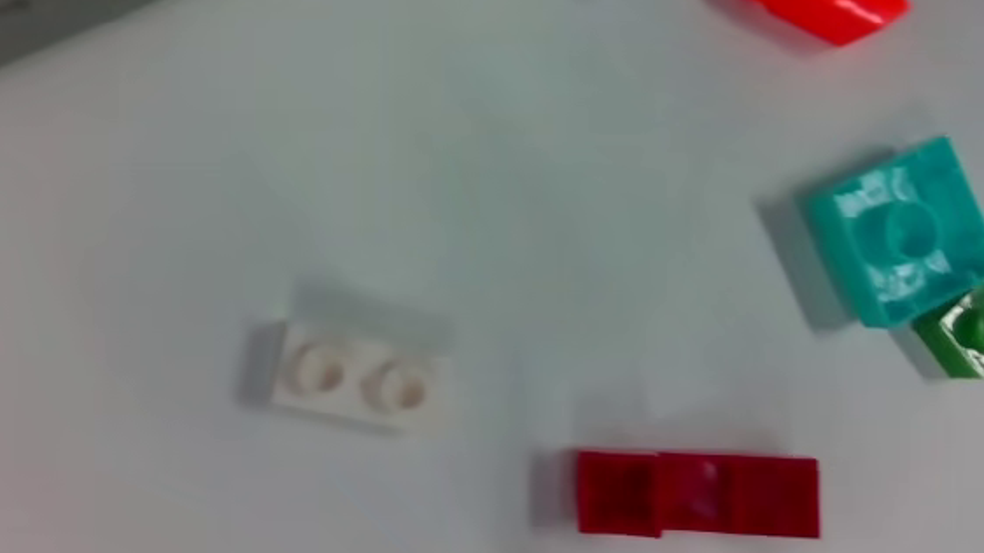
the dark red block located at (694, 490) len (centimetres): 3.2
the dark red block located at (694, 490) span across (centimetres): 1.5
